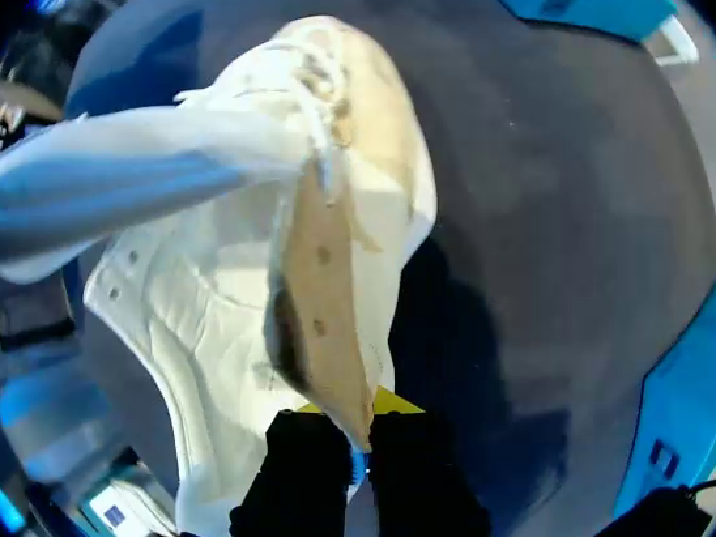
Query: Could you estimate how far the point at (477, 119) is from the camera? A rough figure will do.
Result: 7 in
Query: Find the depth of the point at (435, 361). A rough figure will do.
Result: 7 in
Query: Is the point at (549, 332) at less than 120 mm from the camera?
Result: no
